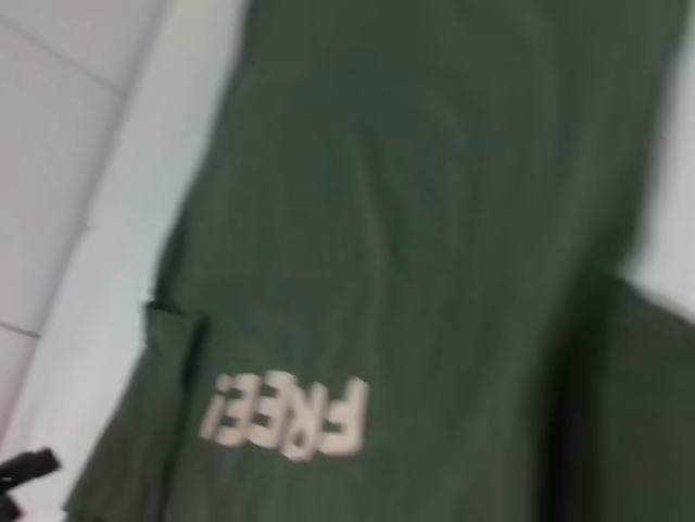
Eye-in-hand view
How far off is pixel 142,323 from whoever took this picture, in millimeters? It's roughly 640 millimeters from the lens.
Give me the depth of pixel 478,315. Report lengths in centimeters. About 37.0 centimeters.
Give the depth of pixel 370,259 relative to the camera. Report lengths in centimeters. About 45.8 centimeters.
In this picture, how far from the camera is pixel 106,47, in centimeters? Its depth is about 101.3 centimeters.
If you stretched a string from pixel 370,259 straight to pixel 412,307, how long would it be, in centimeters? They're about 6.1 centimeters apart.
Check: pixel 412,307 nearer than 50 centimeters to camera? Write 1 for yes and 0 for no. 1
